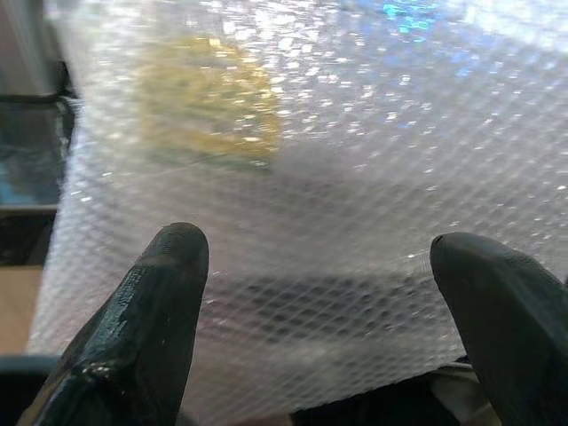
* **farther item, the point at [341, 138] vs the point at [529, 240]:** point at [529, 240]
* **distance camera to the point at [156, 330] (cm):** 6.2
* **the point at [456, 214] depth from viewpoint (cm):** 18.6
* **the point at [285, 257] depth value (cm):** 18.8
* **direct distance the point at [331, 89]–the point at [341, 138] (cm):** 2.2
* **the point at [156, 330] to the point at [456, 214] dist (cm):** 16.8
* **measured distance the point at [285, 257] to the point at [529, 240] (cm):** 14.1
